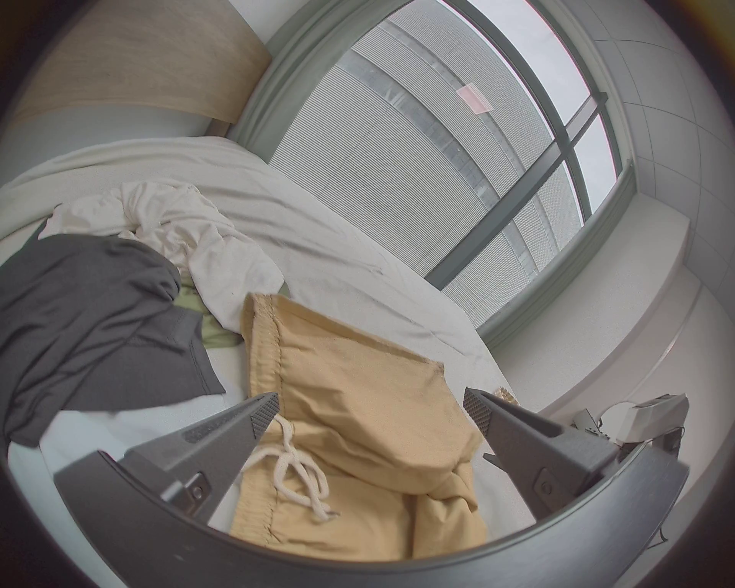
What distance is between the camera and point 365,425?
0.519 ft

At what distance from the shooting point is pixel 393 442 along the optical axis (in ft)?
0.535

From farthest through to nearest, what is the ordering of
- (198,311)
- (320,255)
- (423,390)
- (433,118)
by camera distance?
(433,118) → (320,255) → (423,390) → (198,311)

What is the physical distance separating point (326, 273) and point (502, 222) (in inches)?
51.93

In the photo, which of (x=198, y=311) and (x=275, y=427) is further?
(x=198, y=311)

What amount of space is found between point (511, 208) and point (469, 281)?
2.023 ft

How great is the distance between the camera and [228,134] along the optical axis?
698mm

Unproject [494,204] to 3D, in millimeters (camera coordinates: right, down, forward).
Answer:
(934, -652, 1211)

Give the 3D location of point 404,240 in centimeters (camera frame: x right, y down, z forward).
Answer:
(25.9, -35.8, 129.5)

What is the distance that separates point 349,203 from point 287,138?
51.6 centimetres

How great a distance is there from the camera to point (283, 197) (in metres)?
0.614

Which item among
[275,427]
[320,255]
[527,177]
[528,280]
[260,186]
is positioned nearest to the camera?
[275,427]

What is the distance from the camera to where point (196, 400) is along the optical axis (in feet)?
0.380

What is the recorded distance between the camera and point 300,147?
895 mm

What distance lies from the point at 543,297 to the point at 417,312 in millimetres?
1642

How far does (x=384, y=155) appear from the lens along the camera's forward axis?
0.981m

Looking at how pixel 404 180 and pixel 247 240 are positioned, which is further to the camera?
pixel 404 180

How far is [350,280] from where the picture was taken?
1.651 feet

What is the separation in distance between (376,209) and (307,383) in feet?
3.796

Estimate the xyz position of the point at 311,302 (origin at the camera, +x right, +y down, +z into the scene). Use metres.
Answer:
(-0.098, 0.014, 0.351)

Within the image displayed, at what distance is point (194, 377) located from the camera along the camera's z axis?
0.127m

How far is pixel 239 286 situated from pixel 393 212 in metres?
1.122

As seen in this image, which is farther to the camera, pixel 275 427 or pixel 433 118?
pixel 433 118
